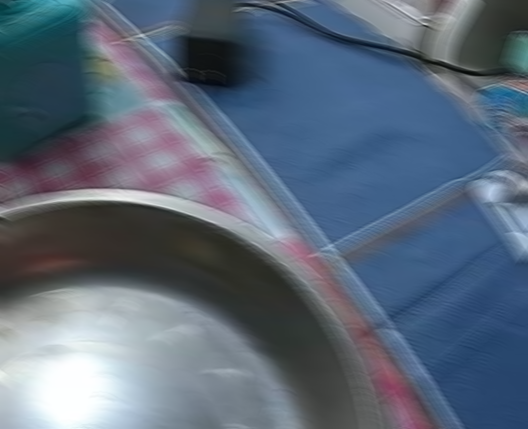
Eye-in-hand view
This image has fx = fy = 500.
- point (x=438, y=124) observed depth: 0.34 m
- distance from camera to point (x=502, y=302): 0.25 m
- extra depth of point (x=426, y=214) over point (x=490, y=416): 0.07 m
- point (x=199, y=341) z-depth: 0.21 m
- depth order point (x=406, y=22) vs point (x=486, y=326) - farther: point (x=406, y=22)
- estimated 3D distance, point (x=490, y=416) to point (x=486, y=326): 0.05 m
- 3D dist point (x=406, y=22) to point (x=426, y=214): 0.25 m
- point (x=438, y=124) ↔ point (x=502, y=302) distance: 0.14 m
